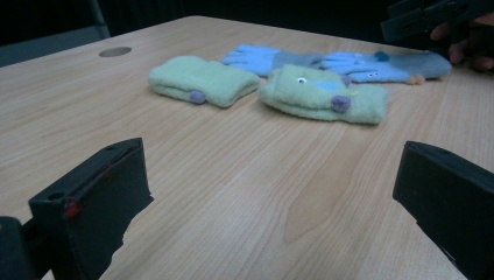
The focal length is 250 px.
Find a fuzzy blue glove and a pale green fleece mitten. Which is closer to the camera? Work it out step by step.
Fuzzy blue glove: pixel (409, 68), depth ≈ 28.7 cm
Pale green fleece mitten: pixel (198, 81), depth ≈ 26.1 cm
Comparison: 26.1 < 28.7
Answer: pale green fleece mitten
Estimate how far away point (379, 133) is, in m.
0.211
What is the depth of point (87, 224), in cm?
6.3
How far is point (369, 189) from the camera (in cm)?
16.4
